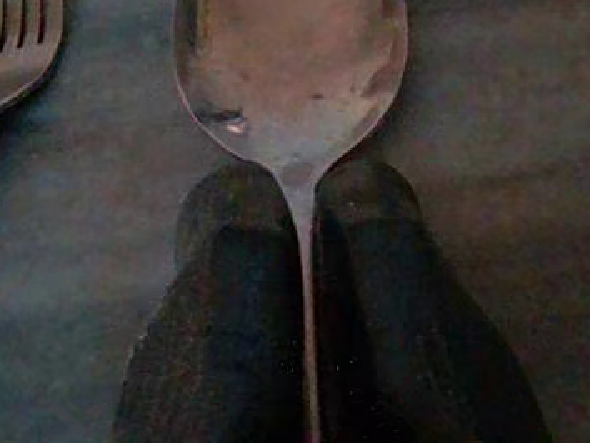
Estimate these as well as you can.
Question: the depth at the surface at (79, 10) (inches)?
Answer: 5.6

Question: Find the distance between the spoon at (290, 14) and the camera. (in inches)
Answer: 4.5

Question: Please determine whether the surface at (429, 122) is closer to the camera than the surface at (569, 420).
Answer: No

